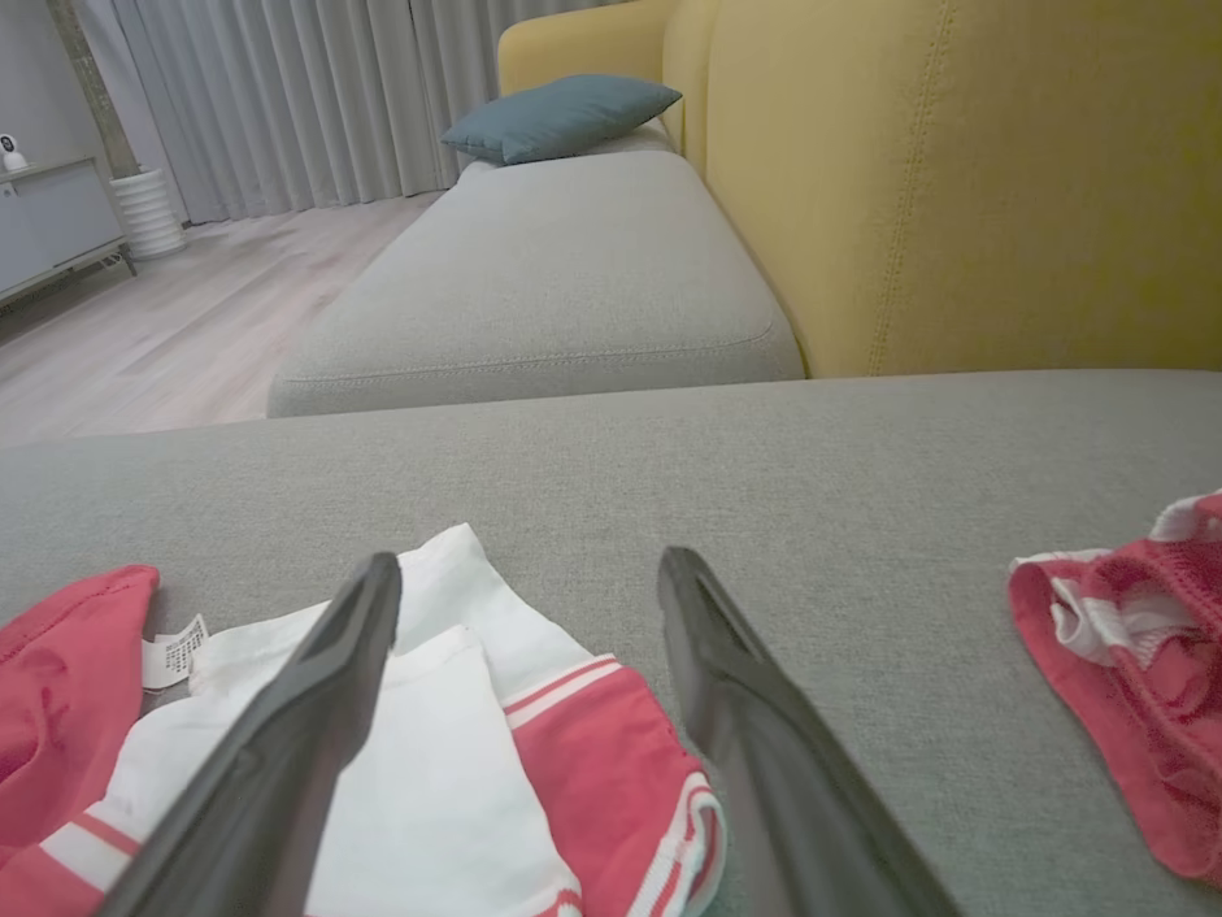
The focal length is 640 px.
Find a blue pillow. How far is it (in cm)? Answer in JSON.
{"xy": [579, 112], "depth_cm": 149.6}
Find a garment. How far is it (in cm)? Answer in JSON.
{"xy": [1186, 628], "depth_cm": 19.5}
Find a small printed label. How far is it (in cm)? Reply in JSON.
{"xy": [170, 653], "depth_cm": 27.5}
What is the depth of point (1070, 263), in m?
0.44
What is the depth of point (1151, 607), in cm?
20.0
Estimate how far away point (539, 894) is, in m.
0.16
